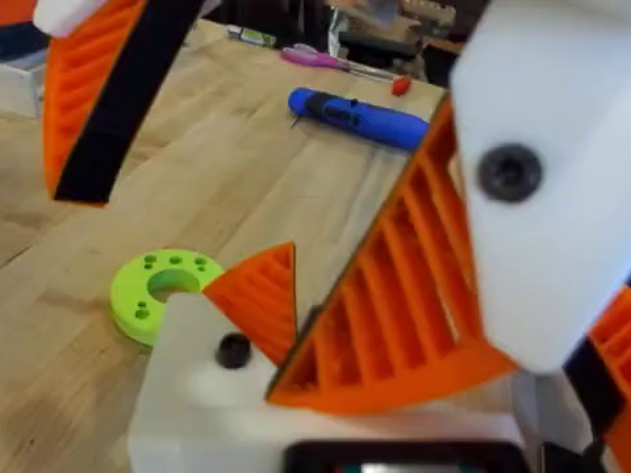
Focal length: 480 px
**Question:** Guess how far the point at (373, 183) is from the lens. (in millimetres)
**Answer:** ~577 mm

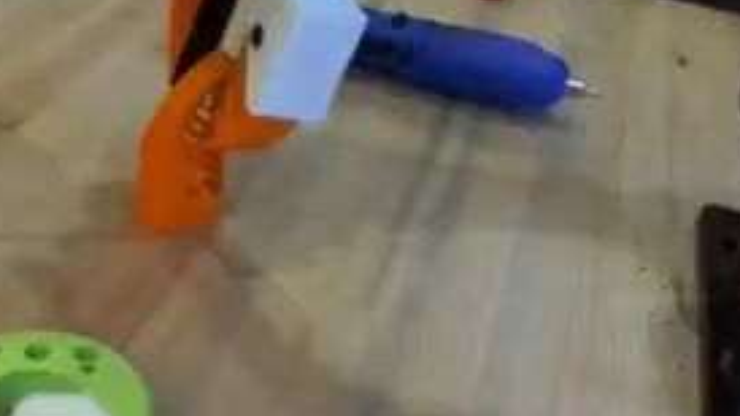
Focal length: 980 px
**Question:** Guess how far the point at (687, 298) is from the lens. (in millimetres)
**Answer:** ~526 mm

